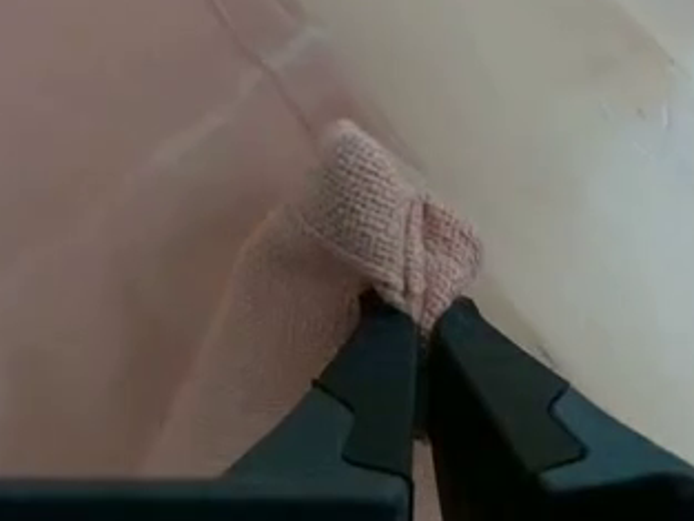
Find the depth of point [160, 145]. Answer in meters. 0.210
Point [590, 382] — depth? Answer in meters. 0.196
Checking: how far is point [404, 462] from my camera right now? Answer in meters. 0.063
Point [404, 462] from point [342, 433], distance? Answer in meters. 0.006
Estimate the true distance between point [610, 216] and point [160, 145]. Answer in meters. 0.133
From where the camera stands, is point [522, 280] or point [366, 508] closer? point [366, 508]
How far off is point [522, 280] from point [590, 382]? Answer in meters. 0.033
